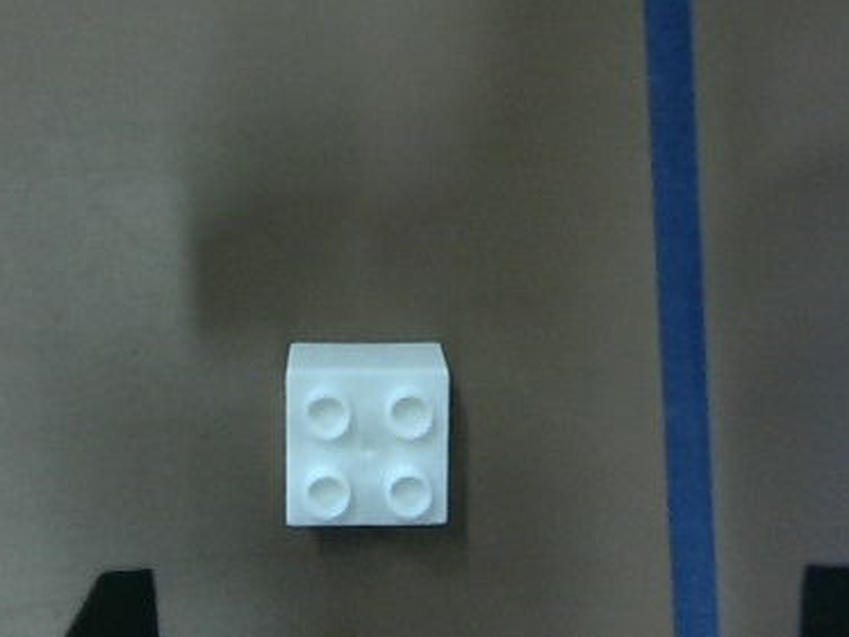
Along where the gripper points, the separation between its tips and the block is 0.049 m.
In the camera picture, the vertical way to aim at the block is up.
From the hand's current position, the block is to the left.
